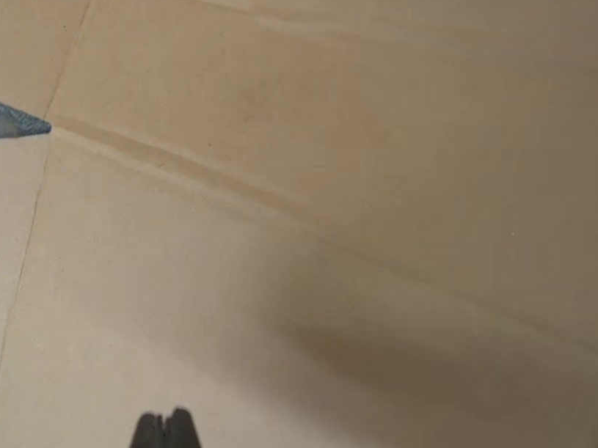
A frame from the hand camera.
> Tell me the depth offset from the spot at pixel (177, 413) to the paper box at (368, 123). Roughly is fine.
Depth difference is 0.04 metres.
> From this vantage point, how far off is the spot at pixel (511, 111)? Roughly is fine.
0.12 metres or so.
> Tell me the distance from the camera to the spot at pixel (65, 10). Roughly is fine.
Depth: 0.14 metres.
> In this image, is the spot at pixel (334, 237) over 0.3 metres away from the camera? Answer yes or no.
No
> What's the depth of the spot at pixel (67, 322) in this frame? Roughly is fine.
Its depth is about 0.15 metres.
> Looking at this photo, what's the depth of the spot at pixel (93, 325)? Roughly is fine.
I'd say 0.15 metres.
